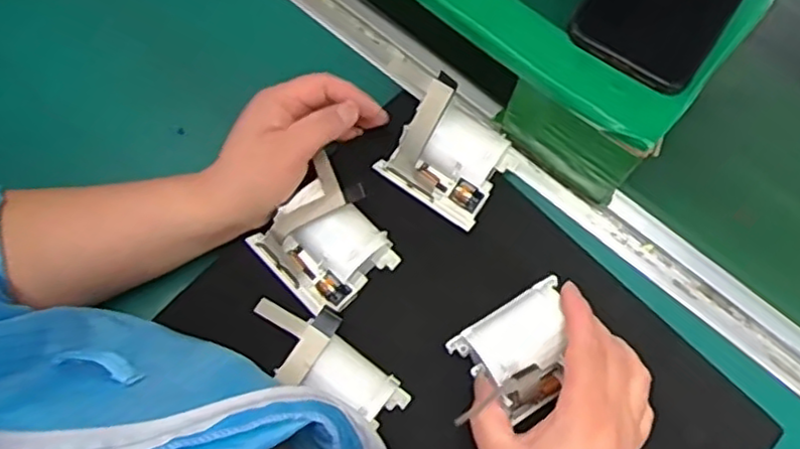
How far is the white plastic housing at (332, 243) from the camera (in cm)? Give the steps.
Endpoints: (313, 158), (399, 264)
Real size ≈ 9.0 cm
Size in the image = √((399 - 313)² + (264 - 158)²) = 136 px
Focal length ≈ 680 px
Distance from the camera = focal length × real size / size in the image = 680 × 9.0 / 136 = 45.0 cm
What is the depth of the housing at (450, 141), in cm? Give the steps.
Endpoints: (454, 81), (386, 178)
Real size ≈ 8.1 cm
Size in the image = √((454 - 386)² + (178 - 81)²) = 118 px
Distance from the camera = focal length × real size / size in the image = 680 × 8.1 / 118 = 46.7 cm
